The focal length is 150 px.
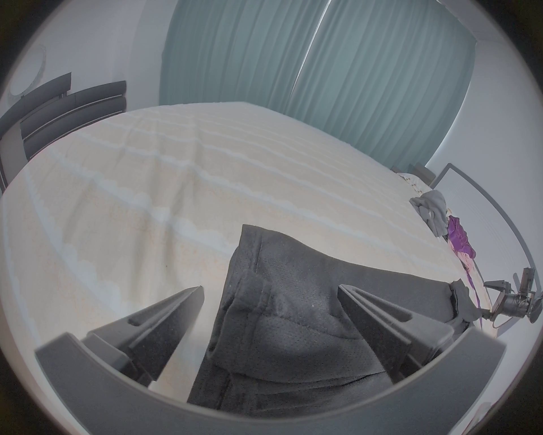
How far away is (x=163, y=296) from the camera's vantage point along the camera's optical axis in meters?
0.070

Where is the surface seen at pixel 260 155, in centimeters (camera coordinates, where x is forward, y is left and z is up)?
(24.6, 1.7, 10.8)

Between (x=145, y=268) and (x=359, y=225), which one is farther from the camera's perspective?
(x=359, y=225)

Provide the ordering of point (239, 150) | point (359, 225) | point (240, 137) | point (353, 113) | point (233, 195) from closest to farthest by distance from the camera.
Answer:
point (233, 195)
point (359, 225)
point (239, 150)
point (240, 137)
point (353, 113)

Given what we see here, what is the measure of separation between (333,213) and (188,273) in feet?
0.591

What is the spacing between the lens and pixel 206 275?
8.9cm

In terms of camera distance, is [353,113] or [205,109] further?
[353,113]

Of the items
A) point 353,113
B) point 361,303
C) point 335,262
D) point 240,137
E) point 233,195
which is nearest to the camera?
point 361,303

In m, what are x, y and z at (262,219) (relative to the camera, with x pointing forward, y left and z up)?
(0.142, 0.008, -0.002)

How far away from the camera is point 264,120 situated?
0.529 m

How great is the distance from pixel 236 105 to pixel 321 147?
1.899 ft

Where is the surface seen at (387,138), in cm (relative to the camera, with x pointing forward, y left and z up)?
(111.2, -117.6, 79.5)

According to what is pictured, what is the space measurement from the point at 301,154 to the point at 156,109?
46.9cm

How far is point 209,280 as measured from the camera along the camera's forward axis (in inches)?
3.44

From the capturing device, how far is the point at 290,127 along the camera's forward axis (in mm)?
586

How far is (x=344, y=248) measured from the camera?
0.150 meters

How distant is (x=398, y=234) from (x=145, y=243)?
1.190 feet

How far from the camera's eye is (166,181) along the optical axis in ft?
0.436

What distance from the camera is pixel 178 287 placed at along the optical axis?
0.077 metres

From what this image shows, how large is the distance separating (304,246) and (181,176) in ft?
0.484

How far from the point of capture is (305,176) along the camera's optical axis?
0.801 ft

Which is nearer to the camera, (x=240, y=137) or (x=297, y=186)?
(x=297, y=186)

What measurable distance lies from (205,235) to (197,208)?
30mm
